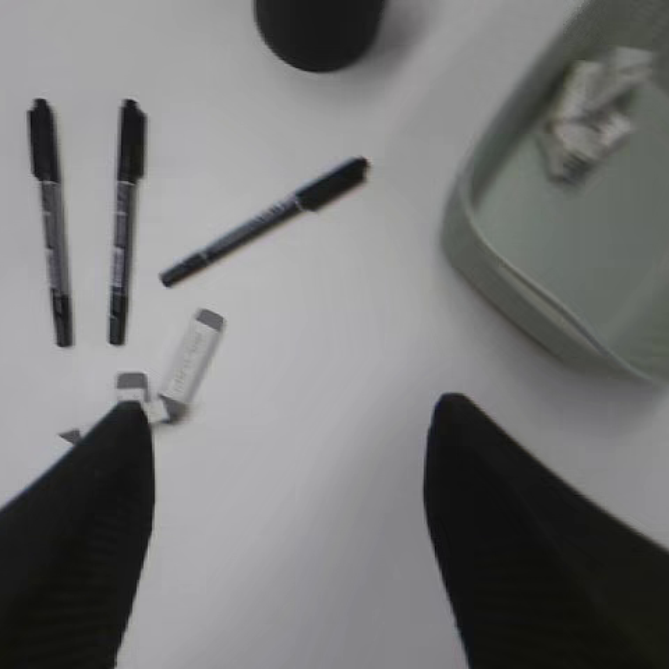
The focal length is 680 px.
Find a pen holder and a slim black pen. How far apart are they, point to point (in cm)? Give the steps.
Pen holder: at (318, 35), depth ≈ 37.9 cm
Slim black pen: at (133, 121), depth ≈ 39.2 cm
Difference across the image ≈ 11.4 cm
Depth difference = 39.2 - 37.9 = 1.3 cm
Total distance = √(difference across the image² + depth difference²) = √(11.4² + 1.3²) = 11.5 cm
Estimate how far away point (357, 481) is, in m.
0.380
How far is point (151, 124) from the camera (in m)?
0.401
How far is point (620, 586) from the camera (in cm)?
6.7
